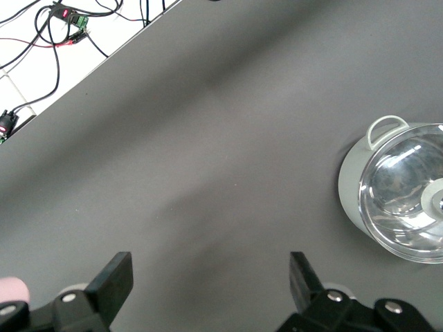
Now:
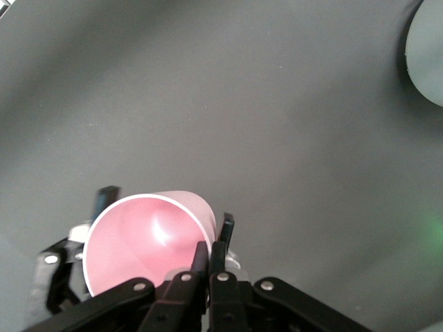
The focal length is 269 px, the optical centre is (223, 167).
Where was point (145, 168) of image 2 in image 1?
[115, 252]
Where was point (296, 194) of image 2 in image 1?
[246, 295]
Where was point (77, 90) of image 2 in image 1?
[71, 182]
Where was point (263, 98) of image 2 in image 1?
[220, 207]
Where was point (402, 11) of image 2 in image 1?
[336, 152]
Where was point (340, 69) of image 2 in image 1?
[286, 191]
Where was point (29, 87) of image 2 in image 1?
[35, 175]
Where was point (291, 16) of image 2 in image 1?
[245, 147]
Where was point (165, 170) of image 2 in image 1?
[132, 256]
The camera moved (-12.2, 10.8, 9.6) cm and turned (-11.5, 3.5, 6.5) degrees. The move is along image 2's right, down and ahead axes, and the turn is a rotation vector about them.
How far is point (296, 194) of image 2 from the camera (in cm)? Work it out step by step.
Match in image 1: (246, 295)
Lens distortion: small
With the camera's turn undone = (246, 295) rotated by (11.5, -3.5, -6.5) degrees = (239, 231)
Shift in x = 239 - 296 = -57 px
Pixels from centre = 239 - 223 = 16 px
Depth = (focal length * move right - pixels from centre * move ahead) / shift = (269 * (-12.2) - 16 * 9.6) / (-57) = (-3281.8 - 153.6) / (-57) = -3435.4 / (-57) = 60.3 cm
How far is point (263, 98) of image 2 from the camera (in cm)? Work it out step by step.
Match in image 1: (220, 207)
Lens distortion: small
With the camera's turn undone = (220, 207) rotated by (11.5, -3.5, -6.5) degrees = (205, 154)
Shift in x = 205 - 263 = -58 px
Pixels from centre = 205 - 223 = -18 px
Depth = (focal length * move right - pixels from centre * move ahead) / shift = (269 * (-12.2) - (-18) * 9.6) / (-58) = (-3281.8 - (-172.8)) / (-58) = -3109 / (-58) = 53.6 cm
